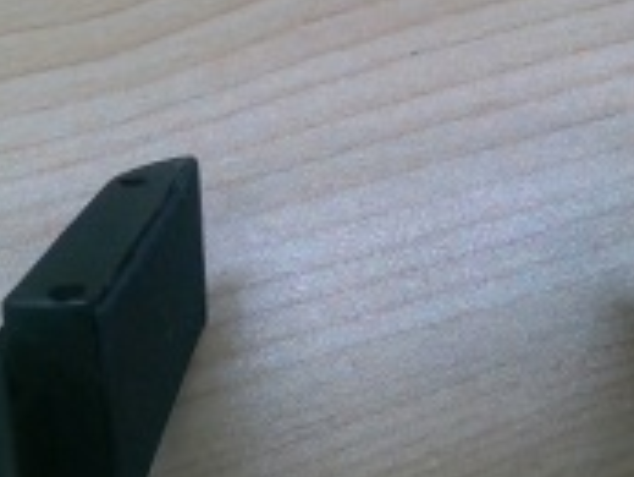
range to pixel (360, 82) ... 127mm
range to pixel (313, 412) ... 107mm
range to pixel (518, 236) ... 115mm
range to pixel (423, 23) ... 132mm
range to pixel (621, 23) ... 130mm
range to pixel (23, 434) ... 70mm
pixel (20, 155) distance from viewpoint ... 124mm
